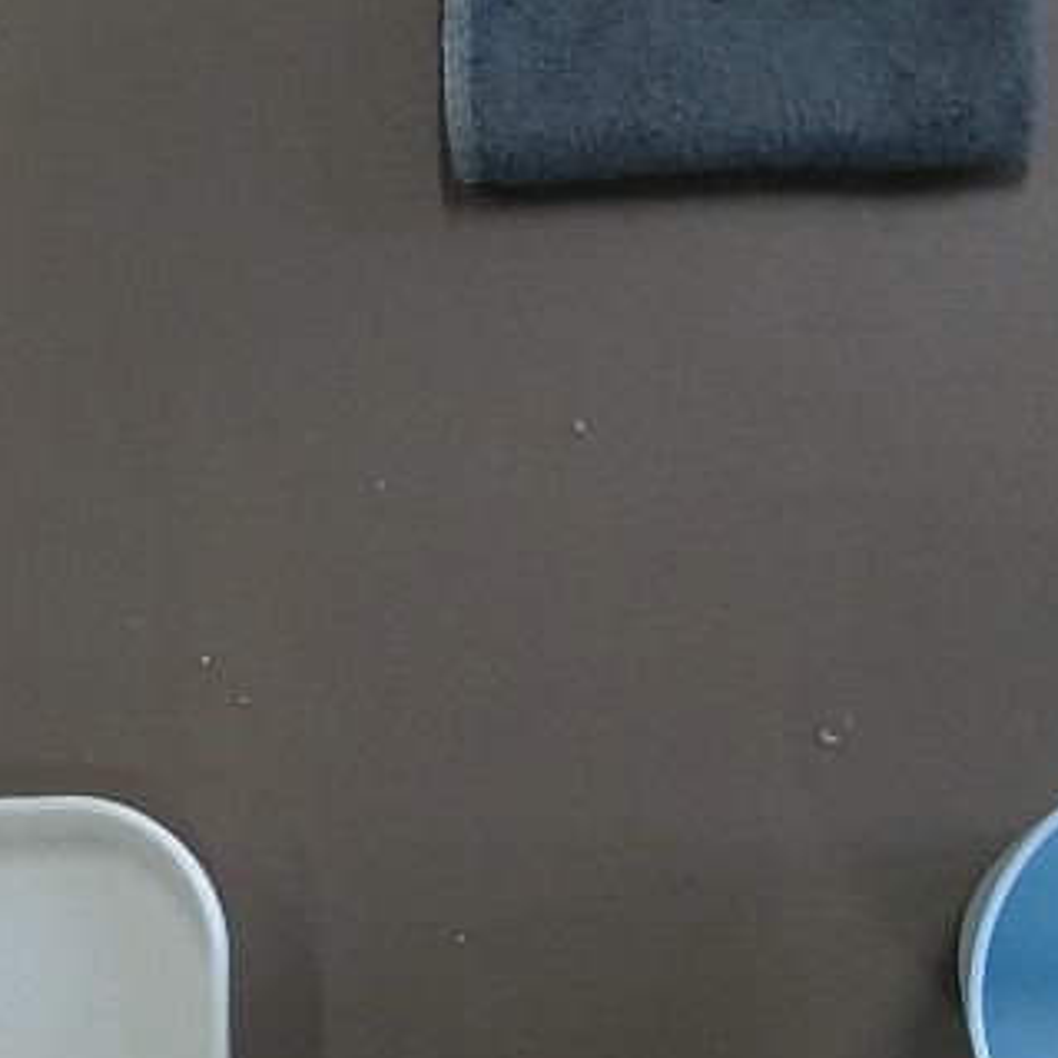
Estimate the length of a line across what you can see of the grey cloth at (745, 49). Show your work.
Physical size ≈ 12.1 cm
Opposite edges: (442, 49), (1039, 49)
Size in pixels = 1039 - 442 = 597 px
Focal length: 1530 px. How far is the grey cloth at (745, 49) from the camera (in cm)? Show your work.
Depth = focal length · physical size / size in pixels = 1530 · 12.1 / 597 = 31.0 cm
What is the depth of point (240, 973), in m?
0.329
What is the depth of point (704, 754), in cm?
31.7
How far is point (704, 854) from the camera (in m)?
0.315
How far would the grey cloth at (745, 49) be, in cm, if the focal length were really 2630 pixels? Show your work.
Depth = focal length · physical size / size in pixels = 2630 · 12.1 / 597 = 53.3 cm
